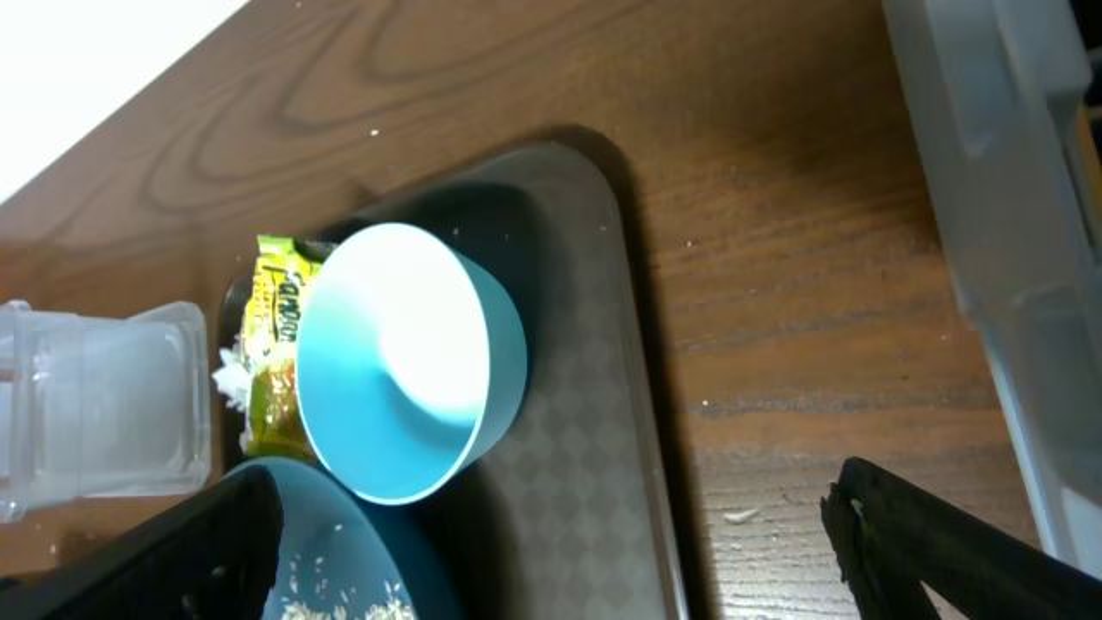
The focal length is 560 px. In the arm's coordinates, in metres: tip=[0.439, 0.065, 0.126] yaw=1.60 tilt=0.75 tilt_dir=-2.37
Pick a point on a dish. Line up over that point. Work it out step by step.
Dish: pixel (414, 372)
Going straight down, the gripper lands at: (739, 431)
Gap right in the image ≈ -0.161 m
Gap up in the image ≈ 0.020 m
Image right, in the arm's axes = (cos(yaw), sin(yaw)) = (cos(1.60), sin(1.60)) = (-0.029, 1.000)
Image up, in the arm's axes = (-sin(yaw), cos(yaw)) = (-1.000, -0.029)
Move = gap right × image right + gap up × image up = -0.161 × (-0.029, 1.000) + 0.020 × (-1.000, -0.029) = (-0.015, -0.162) m
New position = tip + move = (0.439, 0.065) + (-0.015, -0.162) = (0.424, -0.097) m
Distance to move = √((-0.015)² + (-0.162)²) = 0.163 m
Lined up already (within 0.02 m)? 0.163 ≥ 0.02, so no
